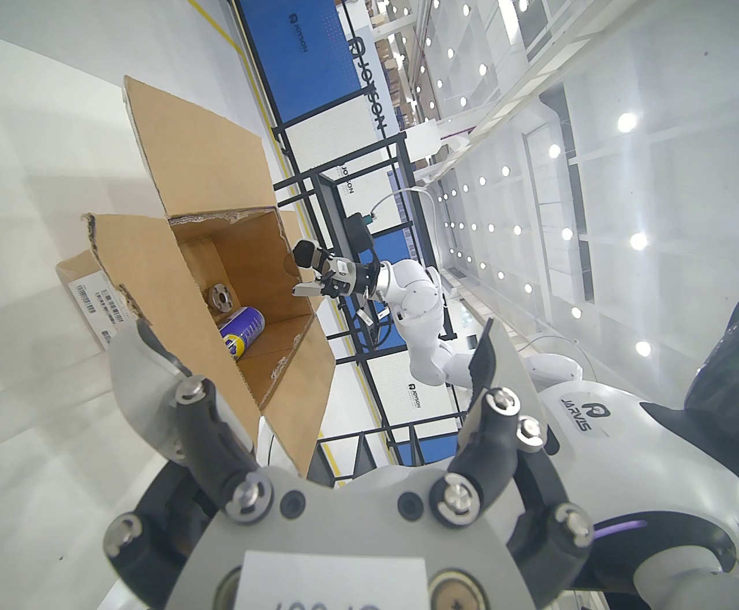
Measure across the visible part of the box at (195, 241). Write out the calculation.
Real size: about 41.7 cm
Endpoints: (125, 78), (288, 454)
Size in the image = sqrt((288 - 125)^2 + (454 - 78)^2) = 410 px
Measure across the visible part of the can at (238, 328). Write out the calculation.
Real size: about 5.9 cm
Endpoints: (227, 319), (253, 340)
Size in the image = sqrt((253 - 227)^2 + (340 - 319)^2) = 33 px
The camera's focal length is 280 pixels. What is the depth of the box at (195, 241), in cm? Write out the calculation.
Depth = focal length * real size / size in the image = 280 * 41.7 / 410 = 28.5 cm
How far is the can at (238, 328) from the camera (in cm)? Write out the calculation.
Depth = focal length * real size / size in the image = 280 * 5.9 / 33 = 50.1 cm
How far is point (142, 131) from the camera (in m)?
0.230
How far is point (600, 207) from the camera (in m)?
3.838
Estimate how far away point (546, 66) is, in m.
3.435
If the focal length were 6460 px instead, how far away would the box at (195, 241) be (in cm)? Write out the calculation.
Depth = focal length * real size / size in the image = 6460 * 41.7 / 410 = 657.0 cm
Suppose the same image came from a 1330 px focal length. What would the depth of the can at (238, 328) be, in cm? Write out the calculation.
Depth = focal length * real size / size in the image = 1330 * 5.9 / 33 = 237.8 cm
